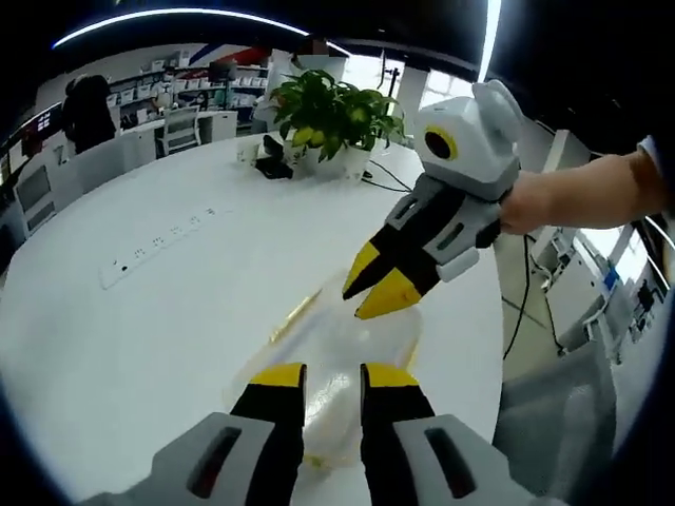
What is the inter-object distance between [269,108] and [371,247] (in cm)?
135.7

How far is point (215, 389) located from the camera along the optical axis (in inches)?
6.90

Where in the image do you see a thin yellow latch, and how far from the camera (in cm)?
(293, 314), 26.6 cm

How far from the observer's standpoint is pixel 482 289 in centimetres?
38.1

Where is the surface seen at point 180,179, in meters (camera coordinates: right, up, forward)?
(-0.435, 0.231, 0.495)

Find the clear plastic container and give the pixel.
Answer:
(338, 364)

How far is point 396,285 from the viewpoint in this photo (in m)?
0.147

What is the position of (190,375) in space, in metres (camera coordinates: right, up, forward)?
(-0.151, -0.121, 0.176)

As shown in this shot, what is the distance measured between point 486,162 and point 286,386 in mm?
160

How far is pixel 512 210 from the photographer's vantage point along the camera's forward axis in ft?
0.414

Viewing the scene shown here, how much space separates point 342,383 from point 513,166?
0.250 meters

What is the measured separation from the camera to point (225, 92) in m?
2.795

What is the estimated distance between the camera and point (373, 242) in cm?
18.0

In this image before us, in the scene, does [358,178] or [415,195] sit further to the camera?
[358,178]

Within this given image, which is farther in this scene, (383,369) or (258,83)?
(258,83)

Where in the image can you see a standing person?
(87, 111)

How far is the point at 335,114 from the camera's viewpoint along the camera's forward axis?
1.536 ft

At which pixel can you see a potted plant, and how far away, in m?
[332,116], 0.471 m

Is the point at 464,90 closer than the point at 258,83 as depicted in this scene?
Yes

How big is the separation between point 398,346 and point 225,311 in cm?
22.1

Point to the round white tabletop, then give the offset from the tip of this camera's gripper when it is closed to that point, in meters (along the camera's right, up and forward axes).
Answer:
(158, 316), offset (-0.220, -0.021, 0.088)

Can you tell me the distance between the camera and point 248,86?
3.719 metres

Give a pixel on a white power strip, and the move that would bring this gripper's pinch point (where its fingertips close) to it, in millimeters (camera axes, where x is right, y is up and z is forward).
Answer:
[158, 245], offset (-303, 78, 176)
